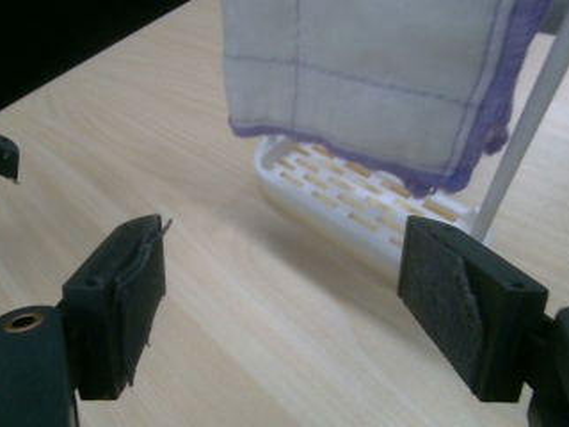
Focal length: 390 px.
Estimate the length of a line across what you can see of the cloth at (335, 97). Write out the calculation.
Physical span ≈ 13.5 cm
Opposite edges: (228, 97), (511, 97)
Span in pixels = 511 − 228 = 283 px
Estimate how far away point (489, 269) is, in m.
0.071
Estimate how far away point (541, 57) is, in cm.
34.1
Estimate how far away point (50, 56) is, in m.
0.881
